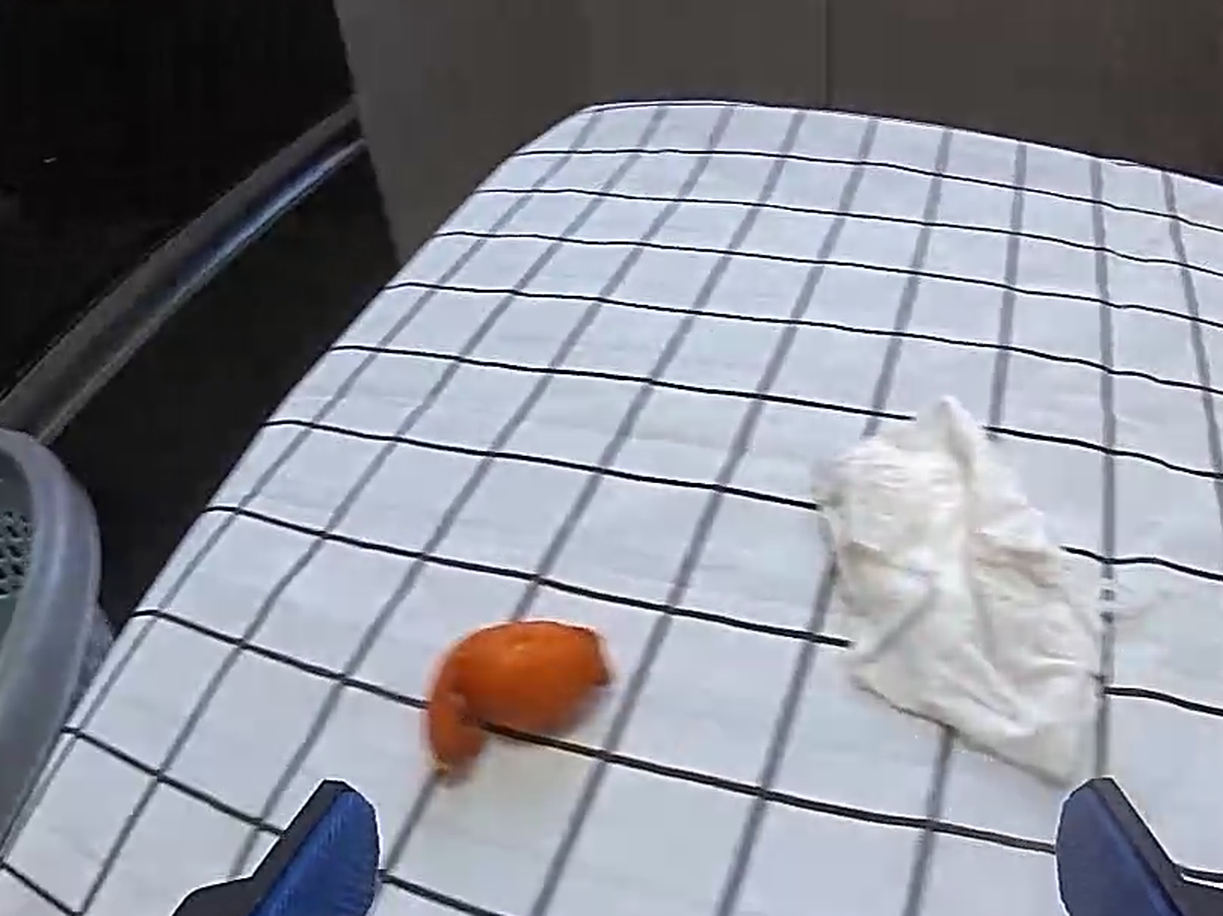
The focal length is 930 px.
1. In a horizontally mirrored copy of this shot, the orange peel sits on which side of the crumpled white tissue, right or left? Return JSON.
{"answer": "right"}
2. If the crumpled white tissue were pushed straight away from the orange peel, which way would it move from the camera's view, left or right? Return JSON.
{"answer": "right"}
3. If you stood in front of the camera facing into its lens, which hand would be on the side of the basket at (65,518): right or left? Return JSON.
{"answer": "right"}
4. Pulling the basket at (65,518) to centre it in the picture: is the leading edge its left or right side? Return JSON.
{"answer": "right"}
